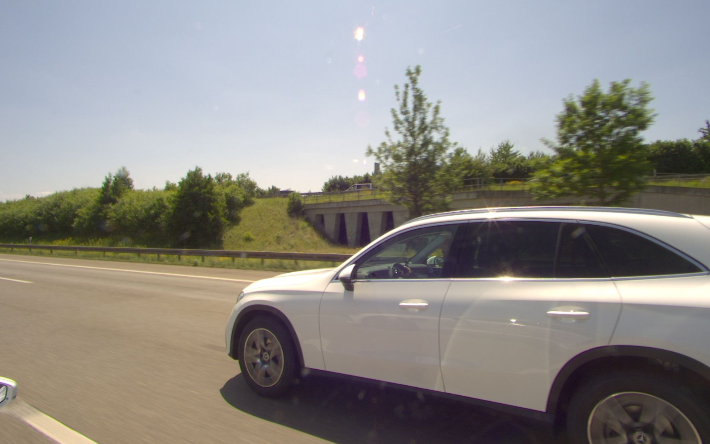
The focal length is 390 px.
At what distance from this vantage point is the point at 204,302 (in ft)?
29.5

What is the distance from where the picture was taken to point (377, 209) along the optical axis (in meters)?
39.9

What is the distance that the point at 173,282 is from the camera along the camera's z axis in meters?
12.6

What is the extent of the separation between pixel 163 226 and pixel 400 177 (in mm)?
25013

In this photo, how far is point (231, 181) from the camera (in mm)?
49903

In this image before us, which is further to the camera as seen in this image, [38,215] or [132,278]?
[38,215]

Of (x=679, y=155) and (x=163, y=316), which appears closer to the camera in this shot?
(x=163, y=316)

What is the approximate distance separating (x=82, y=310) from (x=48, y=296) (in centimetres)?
282

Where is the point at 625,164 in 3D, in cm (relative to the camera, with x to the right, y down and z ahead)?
(1161, -236, 1659)

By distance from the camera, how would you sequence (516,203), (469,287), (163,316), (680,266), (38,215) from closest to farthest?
(680,266), (469,287), (163,316), (516,203), (38,215)

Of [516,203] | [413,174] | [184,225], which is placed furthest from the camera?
[184,225]

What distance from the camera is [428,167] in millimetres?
19680

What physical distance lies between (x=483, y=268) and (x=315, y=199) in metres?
46.6

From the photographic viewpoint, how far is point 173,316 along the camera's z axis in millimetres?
7452

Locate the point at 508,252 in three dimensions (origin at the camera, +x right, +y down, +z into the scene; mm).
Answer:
(1540, 291, 3889)

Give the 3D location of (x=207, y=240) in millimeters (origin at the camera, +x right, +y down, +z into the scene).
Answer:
(-13846, 1678, 37191)

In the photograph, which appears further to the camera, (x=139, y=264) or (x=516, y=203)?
(x=516, y=203)

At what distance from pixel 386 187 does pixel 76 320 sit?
1673 centimetres

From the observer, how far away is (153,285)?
474 inches

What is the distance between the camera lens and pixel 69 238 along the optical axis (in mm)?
49717

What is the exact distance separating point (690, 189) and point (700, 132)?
22346 millimetres

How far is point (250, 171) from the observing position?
4905 cm

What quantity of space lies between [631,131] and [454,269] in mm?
17881
